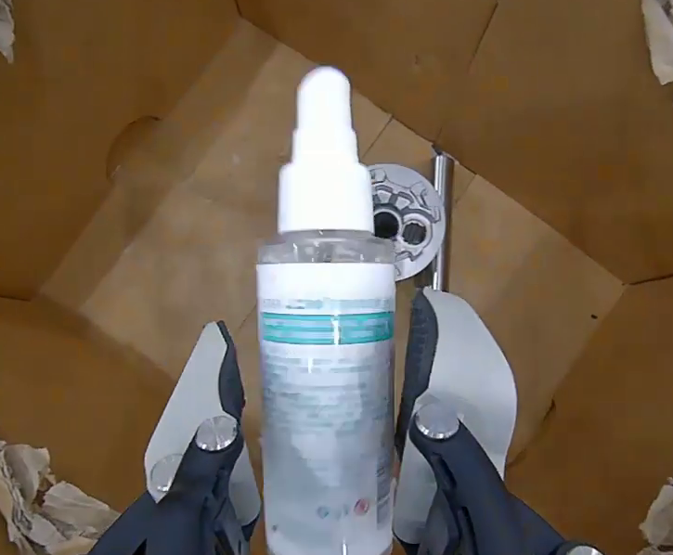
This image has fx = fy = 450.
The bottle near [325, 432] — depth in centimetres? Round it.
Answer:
11
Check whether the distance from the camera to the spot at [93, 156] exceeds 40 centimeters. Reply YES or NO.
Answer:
NO
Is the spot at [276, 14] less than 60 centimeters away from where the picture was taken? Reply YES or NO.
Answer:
YES
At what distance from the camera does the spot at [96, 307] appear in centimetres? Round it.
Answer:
27
